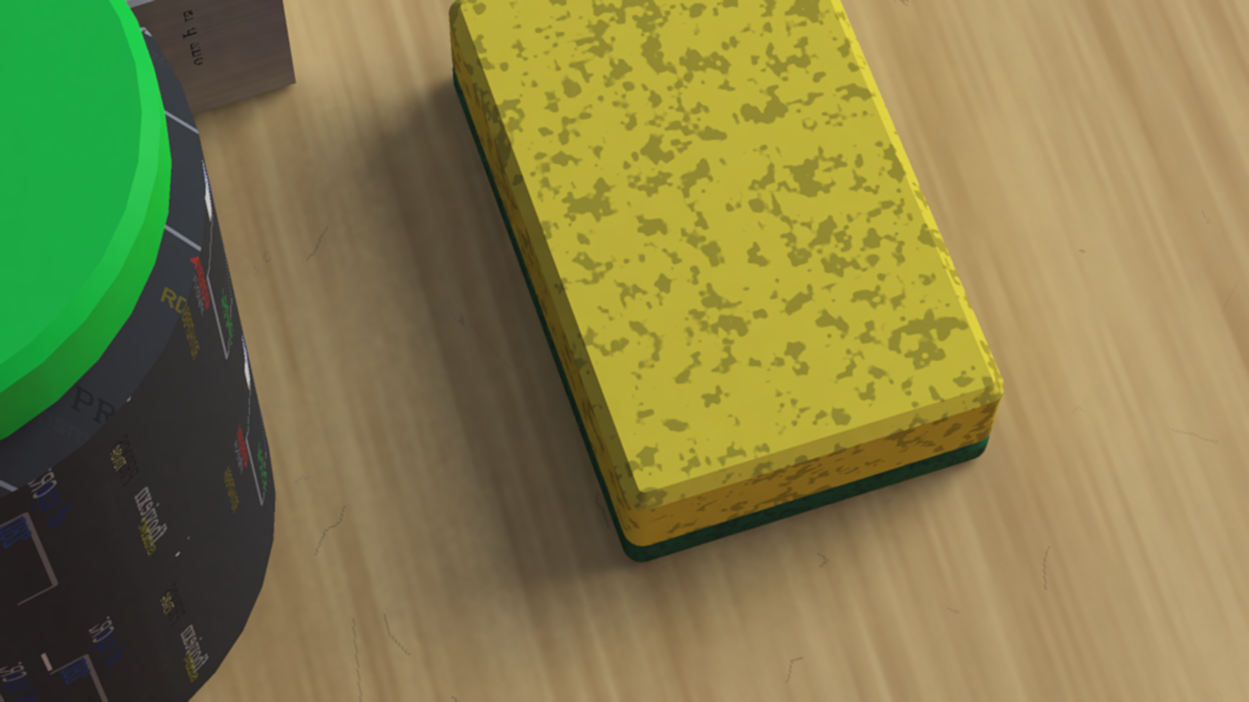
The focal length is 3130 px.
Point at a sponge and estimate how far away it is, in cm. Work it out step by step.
Position in the image: (722, 256)
Endpoints: (530, 296), (907, 159)
Apparent span = sqrt((907 - 530)^2 + (296 - 159)^2) = 401 px
Real span: about 6.3 cm
Depth = focal length * real span / apparent span = 3130 * 6.3 / 401 = 49.2 cm
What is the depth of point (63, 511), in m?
0.388
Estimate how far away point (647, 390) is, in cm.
47.2
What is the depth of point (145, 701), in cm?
45.7
